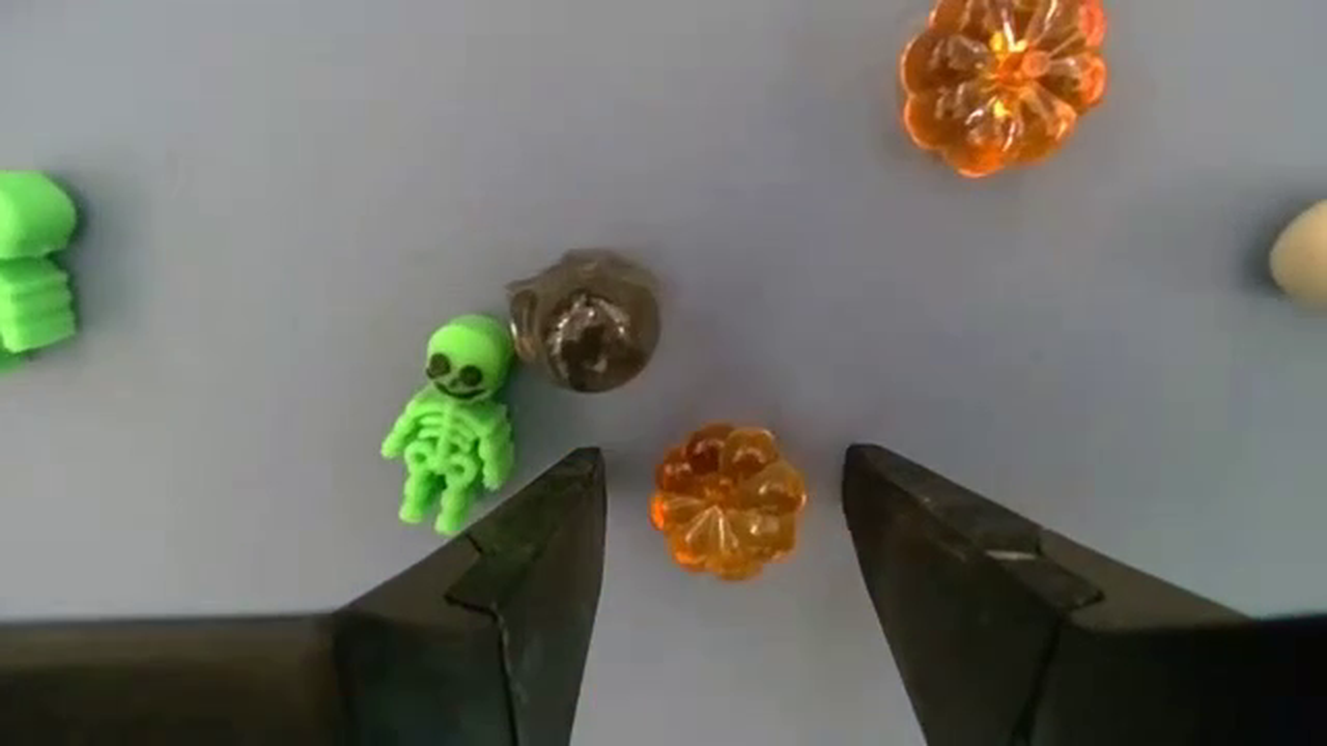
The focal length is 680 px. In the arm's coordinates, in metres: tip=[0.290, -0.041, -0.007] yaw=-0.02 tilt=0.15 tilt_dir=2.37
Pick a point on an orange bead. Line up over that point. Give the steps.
Orange bead: at (1002, 69)
Where the gripper would land: (725, 486)
Error right in the picture ≈ 0.032 m
Error up in the picture ≈ 0.061 m
Picture right, in the arm's axes = (cos(yaw), sin(yaw)) = (cos(-0.02), sin(-0.02)) = (1.000, -0.020)
Picture up, in the arm's axes = (-sin(yaw), cos(yaw)) = (0.020, 1.000)
Move = error right × picture right + error up × picture up = 0.032 × (1.000, -0.020) + 0.061 × (0.020, 1.000) = (0.033, 0.060) m
Goal = tip + move = (0.290, -0.041) + (0.033, 0.060) = (0.323, 0.019) m
Distance to move = √(0.033² + 0.060²) = 0.068 m
Lined up to begin with (within 0.02 m)? 0.068 ≥ 0.02, so no
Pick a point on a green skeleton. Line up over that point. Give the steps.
Green skeleton: at (448, 438)
Where the gripper would land: (725, 486)
Error right in the picture ≈ -0.040 m
Error up in the picture ≈ 0.010 m
Picture right, in the arm's axes = (cos(yaw), sin(yaw)) = (cos(-0.02), sin(-0.02)) = (1.000, -0.020)
Picture up, in the arm's axes = (-sin(yaw), cos(yaw)) = (0.020, 1.000)
Move = error right × picture right + error up × picture up = -0.040 × (1.000, -0.020) + 0.010 × (0.020, 1.000) = (-0.040, 0.011) m
Goal = tip + move = (0.290, -0.041) + (-0.040, 0.011) = (0.250, -0.030) m
Distance to move = √((-0.040)² + 0.011²) = 0.041 m
Lined up to begin with (within 0.02 m)? 0.041 ≥ 0.02, so no
